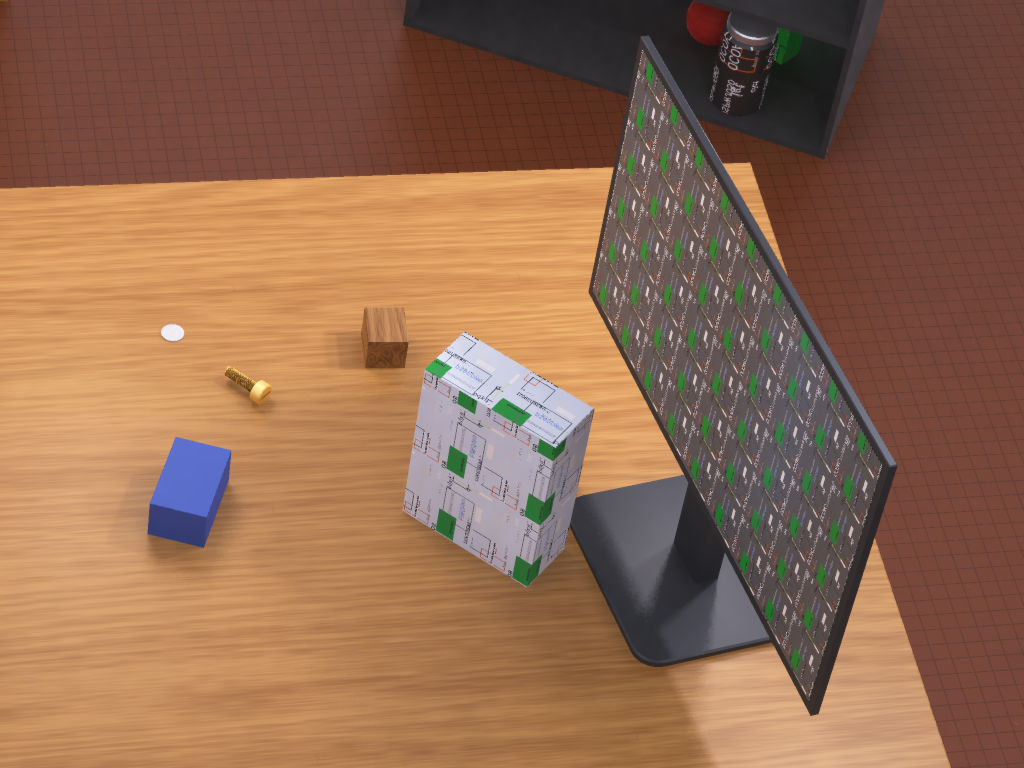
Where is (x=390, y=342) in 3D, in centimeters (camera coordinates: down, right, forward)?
(-4.2, -12.4, 339.8)

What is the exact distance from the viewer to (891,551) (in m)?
4.335

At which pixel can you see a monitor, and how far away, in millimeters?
[724,417], 3094 millimeters

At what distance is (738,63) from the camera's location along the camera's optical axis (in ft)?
15.719

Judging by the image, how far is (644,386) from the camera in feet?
10.727

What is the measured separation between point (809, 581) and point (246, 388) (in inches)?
26.96

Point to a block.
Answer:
[384,337]

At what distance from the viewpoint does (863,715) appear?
10.473ft

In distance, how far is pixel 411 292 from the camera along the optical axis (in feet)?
11.499

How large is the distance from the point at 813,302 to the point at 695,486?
1.478 meters

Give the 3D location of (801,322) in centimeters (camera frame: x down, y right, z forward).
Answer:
(-5.4, 25.3, 289.6)

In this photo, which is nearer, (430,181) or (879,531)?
(430,181)

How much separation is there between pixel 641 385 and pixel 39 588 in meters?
0.620

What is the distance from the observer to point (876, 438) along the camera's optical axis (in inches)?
110.35

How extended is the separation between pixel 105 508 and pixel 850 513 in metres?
0.787

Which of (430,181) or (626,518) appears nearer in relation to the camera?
(626,518)

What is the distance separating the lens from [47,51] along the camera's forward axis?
4788 mm

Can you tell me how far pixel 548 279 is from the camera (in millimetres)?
3544
